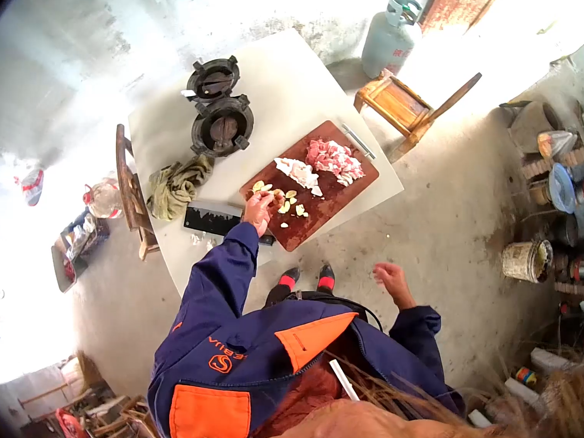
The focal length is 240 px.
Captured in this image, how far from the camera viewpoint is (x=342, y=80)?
152.5 centimetres

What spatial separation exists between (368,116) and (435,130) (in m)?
0.490

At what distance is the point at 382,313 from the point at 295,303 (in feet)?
3.875

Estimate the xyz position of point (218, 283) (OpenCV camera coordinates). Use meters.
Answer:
(-0.137, 0.119, 0.415)

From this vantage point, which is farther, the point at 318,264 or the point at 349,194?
the point at 318,264

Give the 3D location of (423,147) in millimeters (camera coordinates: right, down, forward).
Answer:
(856, -469, 1338)

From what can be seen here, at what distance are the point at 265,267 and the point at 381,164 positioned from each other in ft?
3.091

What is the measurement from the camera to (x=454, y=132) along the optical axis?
51.32 inches

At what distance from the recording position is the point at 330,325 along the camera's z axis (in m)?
0.244

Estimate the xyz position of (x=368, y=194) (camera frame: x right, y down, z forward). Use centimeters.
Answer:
(22.4, -7.2, 67.5)

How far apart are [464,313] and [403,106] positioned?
144.3 cm

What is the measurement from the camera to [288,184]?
0.671 meters

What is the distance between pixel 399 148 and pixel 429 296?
3.145 ft

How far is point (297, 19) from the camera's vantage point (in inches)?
36.65

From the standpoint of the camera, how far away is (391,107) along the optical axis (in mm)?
1064

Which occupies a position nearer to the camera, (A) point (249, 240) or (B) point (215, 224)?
(A) point (249, 240)

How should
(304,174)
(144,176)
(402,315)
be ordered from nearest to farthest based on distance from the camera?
1. (402,315)
2. (304,174)
3. (144,176)

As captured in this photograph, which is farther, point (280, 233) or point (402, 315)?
point (280, 233)

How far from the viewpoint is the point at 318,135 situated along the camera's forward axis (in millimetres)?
692

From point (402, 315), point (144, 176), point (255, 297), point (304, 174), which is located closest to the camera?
point (402, 315)

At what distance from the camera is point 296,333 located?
22.0cm

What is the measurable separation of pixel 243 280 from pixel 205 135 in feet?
1.639

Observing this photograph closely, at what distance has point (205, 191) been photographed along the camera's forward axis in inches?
28.01
